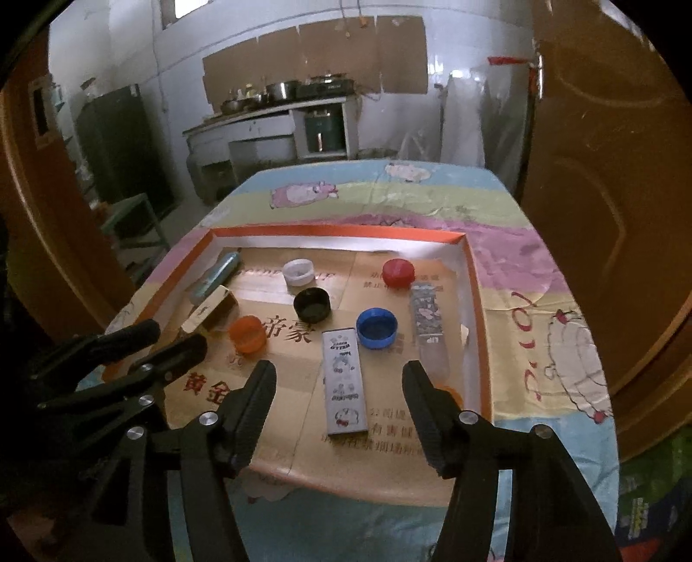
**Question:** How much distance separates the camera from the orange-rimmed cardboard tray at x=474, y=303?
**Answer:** I'd say 19.1 cm.

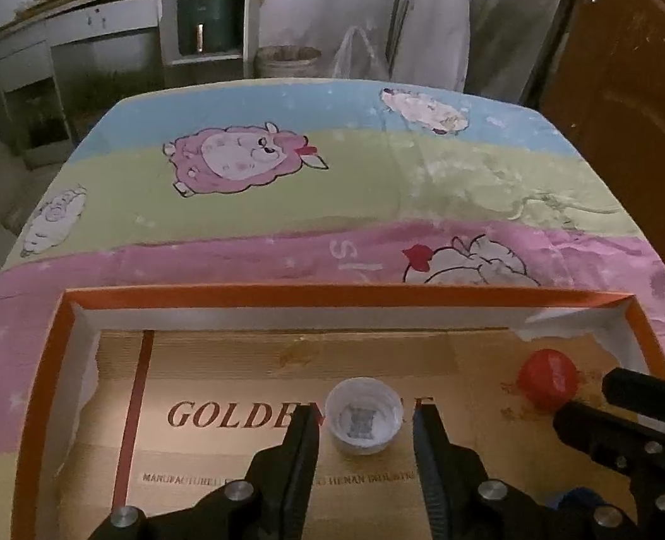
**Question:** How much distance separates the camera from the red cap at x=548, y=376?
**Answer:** I'd say 15.6 cm.

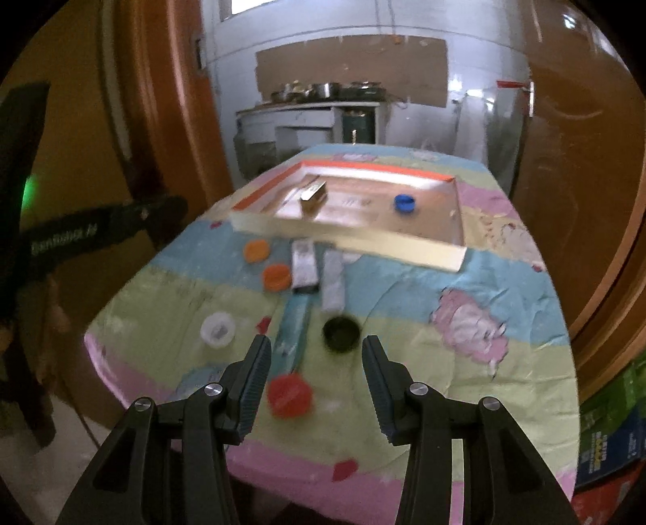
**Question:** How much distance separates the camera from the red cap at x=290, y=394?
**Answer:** I'd say 14.6 cm.

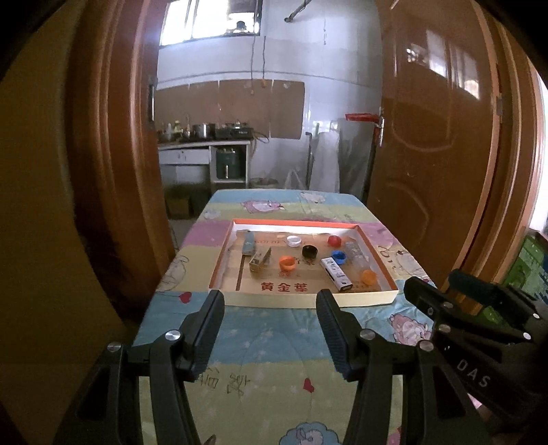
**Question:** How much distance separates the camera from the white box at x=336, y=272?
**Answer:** I'd say 35.4 cm.

